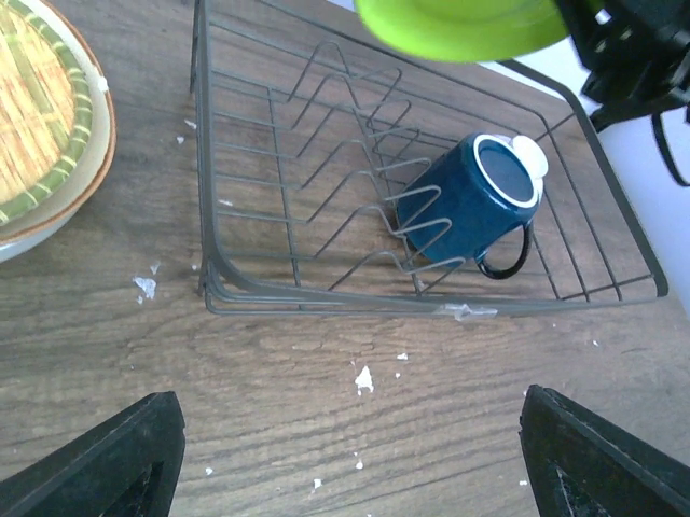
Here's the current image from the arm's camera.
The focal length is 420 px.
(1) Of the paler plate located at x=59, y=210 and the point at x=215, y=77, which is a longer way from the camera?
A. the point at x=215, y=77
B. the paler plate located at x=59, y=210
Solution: A. the point at x=215, y=77
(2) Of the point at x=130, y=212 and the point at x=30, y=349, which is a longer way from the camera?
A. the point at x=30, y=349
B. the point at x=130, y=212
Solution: B. the point at x=130, y=212
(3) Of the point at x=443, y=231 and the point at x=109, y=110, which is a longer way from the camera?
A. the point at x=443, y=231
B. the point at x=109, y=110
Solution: A. the point at x=443, y=231
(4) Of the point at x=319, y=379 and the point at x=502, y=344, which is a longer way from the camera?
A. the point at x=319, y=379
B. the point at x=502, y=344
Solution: B. the point at x=502, y=344
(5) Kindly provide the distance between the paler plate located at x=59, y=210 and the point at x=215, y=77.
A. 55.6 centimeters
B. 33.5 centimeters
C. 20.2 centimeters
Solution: C. 20.2 centimeters
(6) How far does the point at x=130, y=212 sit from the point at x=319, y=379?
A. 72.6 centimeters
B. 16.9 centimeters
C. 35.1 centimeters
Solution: B. 16.9 centimeters
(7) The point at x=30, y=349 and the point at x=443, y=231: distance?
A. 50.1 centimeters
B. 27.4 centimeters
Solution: B. 27.4 centimeters
